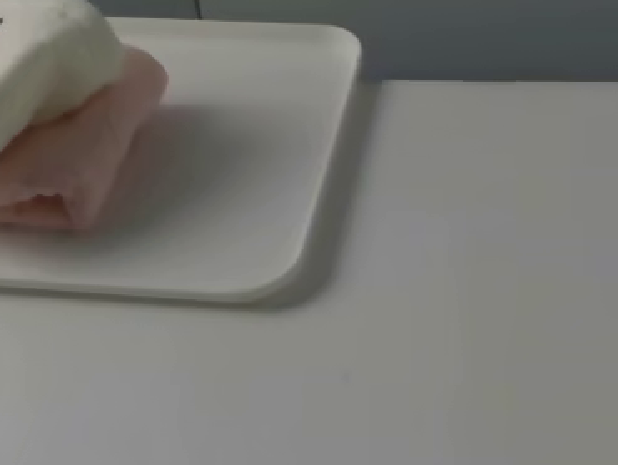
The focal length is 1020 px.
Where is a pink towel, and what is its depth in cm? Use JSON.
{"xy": [60, 174], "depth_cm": 55.4}
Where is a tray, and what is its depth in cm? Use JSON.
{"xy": [244, 206], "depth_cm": 58.8}
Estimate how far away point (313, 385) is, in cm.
49.0
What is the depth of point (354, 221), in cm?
57.1
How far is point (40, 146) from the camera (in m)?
0.562
